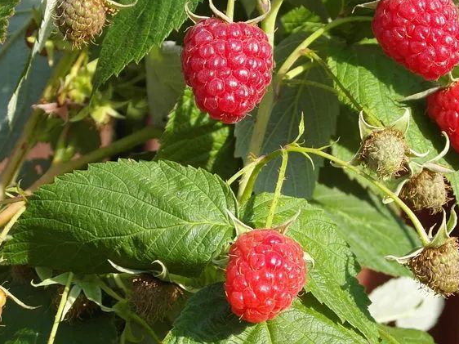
Input: Width across the raspberry @ 227,67, please.
Output: Around 2.0 centimeters, I'd say.
Input: How long is the plant stem @ 372,180 at its longest point?
Output: I'd say 3.8 centimeters.
Input: Of the green leaf @ 126,219 and the small branch @ 99,154, which lies nearer to the camera?
Output: The green leaf is closer to the camera.
Input: how long is the thing, the thorny stem @ 278,189
Output: close to 1.8 centimeters
